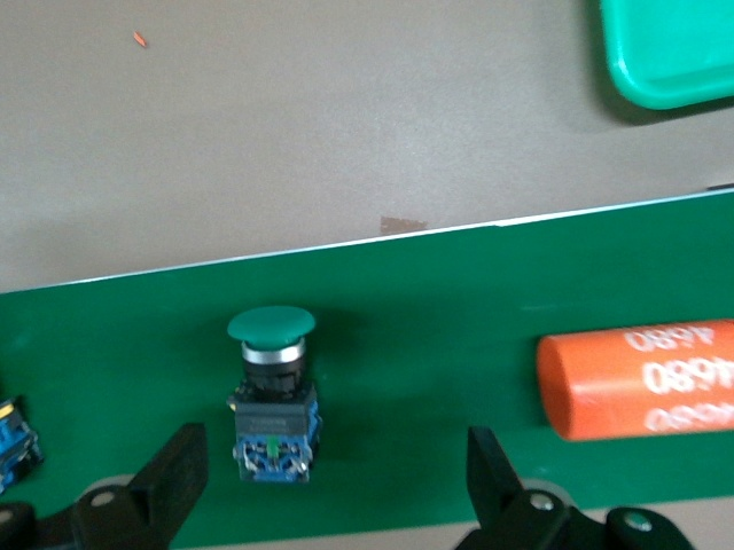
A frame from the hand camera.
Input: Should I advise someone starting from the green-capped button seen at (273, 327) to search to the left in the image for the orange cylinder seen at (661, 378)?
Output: No
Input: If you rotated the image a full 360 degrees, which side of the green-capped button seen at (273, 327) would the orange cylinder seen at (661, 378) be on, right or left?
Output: Right
